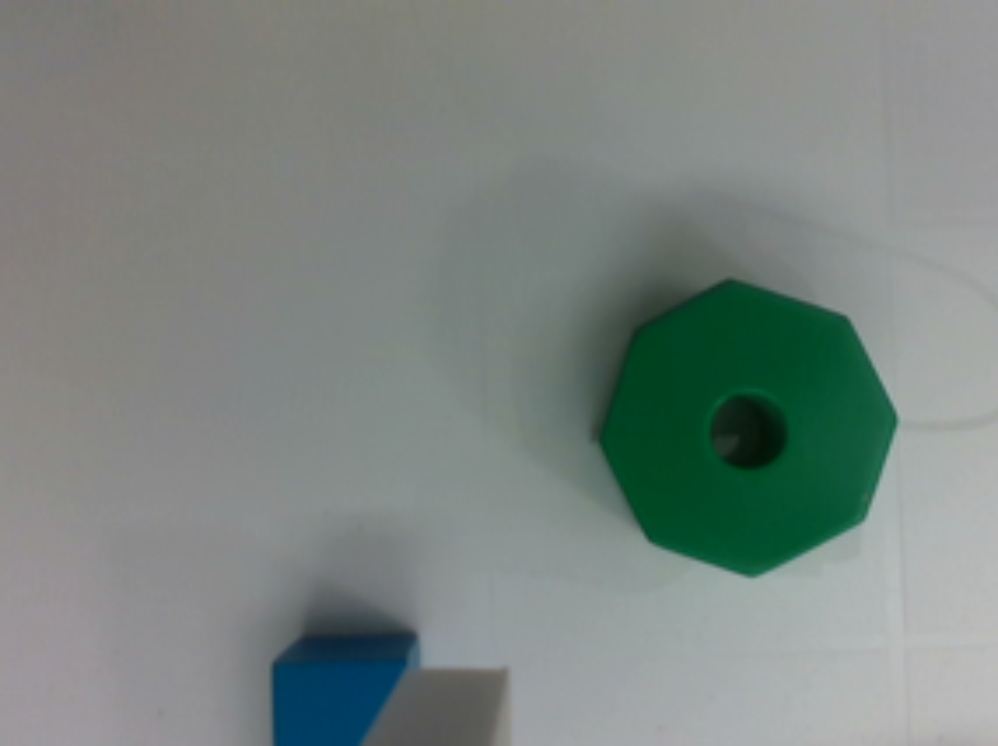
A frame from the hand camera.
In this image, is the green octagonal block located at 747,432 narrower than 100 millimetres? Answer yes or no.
Yes
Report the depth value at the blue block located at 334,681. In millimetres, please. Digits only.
232
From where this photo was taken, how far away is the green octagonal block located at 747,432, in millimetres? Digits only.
247
